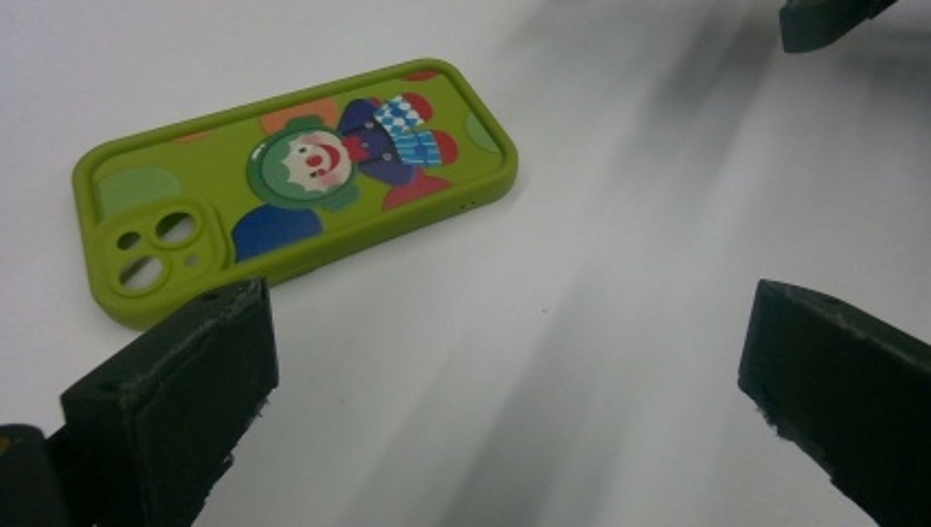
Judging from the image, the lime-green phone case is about 149 mm long.
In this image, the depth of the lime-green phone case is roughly 169 mm.
